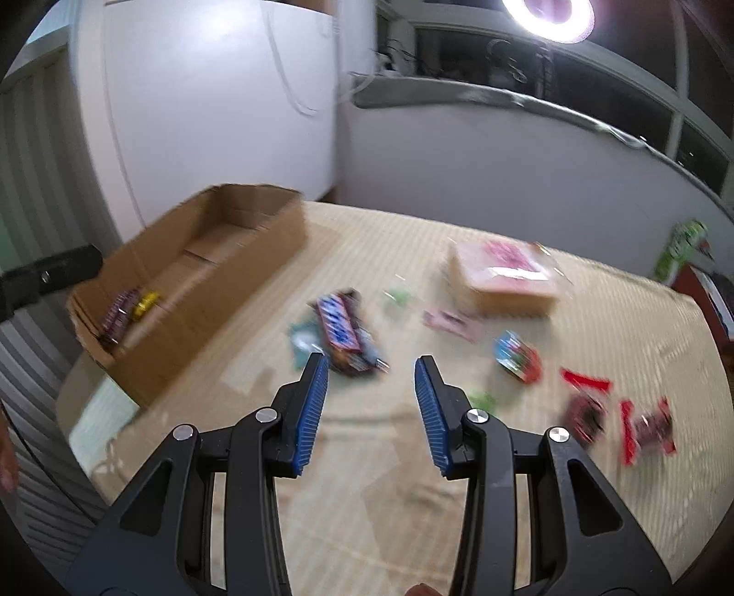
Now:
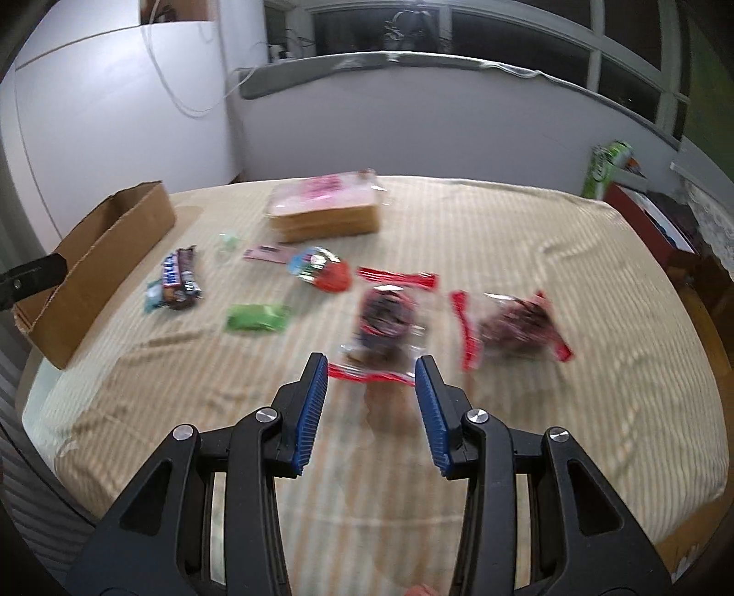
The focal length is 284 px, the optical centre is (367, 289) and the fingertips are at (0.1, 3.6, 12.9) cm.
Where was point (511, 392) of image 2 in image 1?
[639, 478]
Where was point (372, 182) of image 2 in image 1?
[549, 263]
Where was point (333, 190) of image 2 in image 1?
[520, 266]
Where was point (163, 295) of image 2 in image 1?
[334, 358]
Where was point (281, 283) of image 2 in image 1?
[476, 366]
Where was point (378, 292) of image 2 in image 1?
[586, 400]
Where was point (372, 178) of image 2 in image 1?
[546, 256]
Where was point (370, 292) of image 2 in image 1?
[582, 399]
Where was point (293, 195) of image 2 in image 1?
[483, 264]
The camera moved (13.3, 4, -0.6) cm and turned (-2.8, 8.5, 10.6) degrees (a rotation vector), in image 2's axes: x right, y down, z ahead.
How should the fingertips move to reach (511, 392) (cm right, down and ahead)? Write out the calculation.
Match in image 1: (639, 478)
Lens distortion: too large to triangulate
Depth ≈ 14.5 cm
Right of the camera ≈ 8.5 cm
Down from the camera ≈ 6.1 cm
From the fingertips = (right, down, depth) - fingertips = (8.5, 6.1, 14.5) - (0.1, 3.6, 12.9) = (8.4, 2.5, 1.6) cm
Between the fingers? no
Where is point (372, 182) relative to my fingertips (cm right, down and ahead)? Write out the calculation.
Match in image 1: (549, 263)
Lens distortion: too large to triangulate
Depth ≈ 26.8 cm
Right of the camera ≈ 0.4 cm
Down from the camera ≈ -10.7 cm
From the fingertips = (right, down, depth) - fingertips = (0.4, -10.7, 26.8) - (0.1, 3.6, 12.9) = (0.3, -14.3, 13.9) cm
Between the fingers? no
